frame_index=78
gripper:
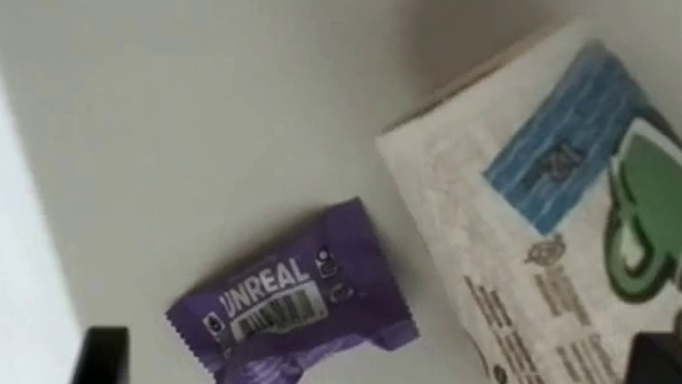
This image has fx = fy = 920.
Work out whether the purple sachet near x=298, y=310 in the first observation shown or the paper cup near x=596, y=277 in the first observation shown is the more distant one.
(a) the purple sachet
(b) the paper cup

a

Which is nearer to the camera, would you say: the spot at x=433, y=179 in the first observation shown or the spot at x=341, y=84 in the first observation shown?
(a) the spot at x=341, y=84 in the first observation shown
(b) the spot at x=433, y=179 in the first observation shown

b

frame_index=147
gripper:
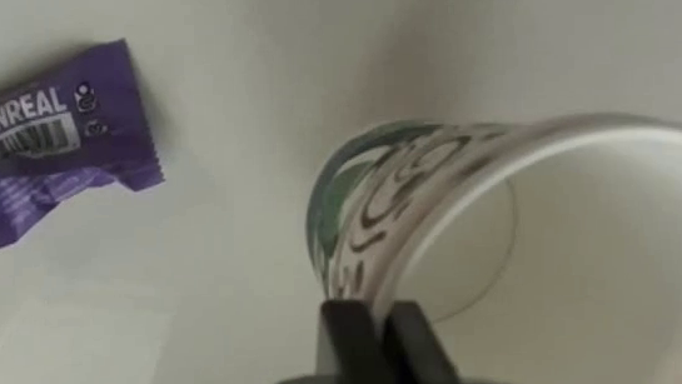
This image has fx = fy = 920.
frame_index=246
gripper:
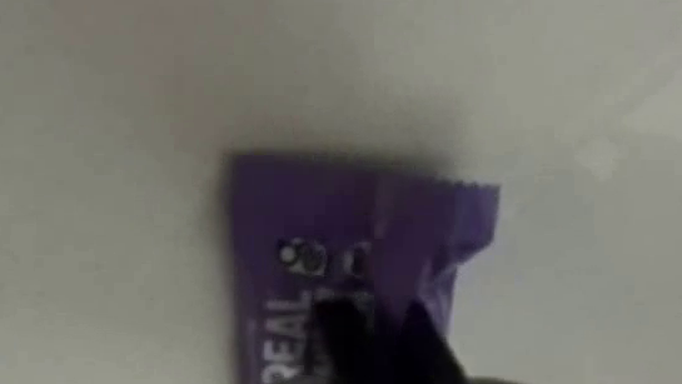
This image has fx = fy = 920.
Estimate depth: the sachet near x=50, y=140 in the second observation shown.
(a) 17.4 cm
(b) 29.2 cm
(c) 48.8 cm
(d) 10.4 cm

b

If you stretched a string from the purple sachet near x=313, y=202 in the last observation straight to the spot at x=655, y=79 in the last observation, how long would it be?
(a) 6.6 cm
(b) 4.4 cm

a

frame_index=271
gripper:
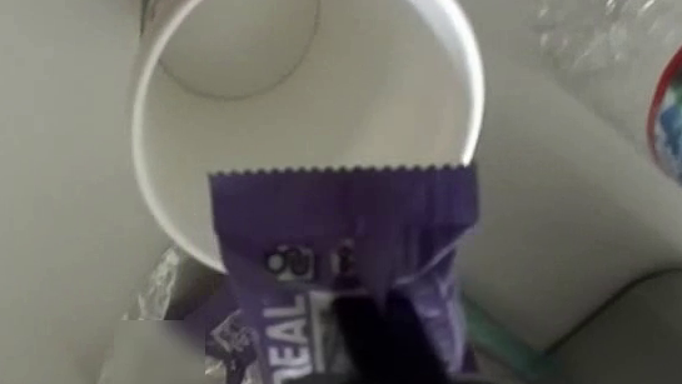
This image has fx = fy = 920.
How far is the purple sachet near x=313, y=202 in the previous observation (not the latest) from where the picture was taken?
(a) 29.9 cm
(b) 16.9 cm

b

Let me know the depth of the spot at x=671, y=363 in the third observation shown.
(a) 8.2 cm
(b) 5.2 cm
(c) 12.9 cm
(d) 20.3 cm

d

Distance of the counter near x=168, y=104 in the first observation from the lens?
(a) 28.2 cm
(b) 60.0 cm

a

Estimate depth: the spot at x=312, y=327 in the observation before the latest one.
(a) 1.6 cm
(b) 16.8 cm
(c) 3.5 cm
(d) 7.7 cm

b

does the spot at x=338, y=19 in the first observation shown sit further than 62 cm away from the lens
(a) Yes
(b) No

b

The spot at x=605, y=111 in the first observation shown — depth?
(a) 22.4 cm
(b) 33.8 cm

a

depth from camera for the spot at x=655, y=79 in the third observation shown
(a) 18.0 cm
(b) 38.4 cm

a

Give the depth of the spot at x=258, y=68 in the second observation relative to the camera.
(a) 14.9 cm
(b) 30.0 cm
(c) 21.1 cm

b

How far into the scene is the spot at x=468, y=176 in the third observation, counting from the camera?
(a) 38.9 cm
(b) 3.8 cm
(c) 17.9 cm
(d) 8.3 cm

c

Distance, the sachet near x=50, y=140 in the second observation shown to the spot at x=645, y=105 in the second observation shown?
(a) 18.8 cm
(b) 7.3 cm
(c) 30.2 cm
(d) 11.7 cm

a

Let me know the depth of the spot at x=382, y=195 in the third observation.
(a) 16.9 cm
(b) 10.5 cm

a

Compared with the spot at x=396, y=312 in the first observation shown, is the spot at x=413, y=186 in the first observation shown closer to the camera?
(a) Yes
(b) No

a

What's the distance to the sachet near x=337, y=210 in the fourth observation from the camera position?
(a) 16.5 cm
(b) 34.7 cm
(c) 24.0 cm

a

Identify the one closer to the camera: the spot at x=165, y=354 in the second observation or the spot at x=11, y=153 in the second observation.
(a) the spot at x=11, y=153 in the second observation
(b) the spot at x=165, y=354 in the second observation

a

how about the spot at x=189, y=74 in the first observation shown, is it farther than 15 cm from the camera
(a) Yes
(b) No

a

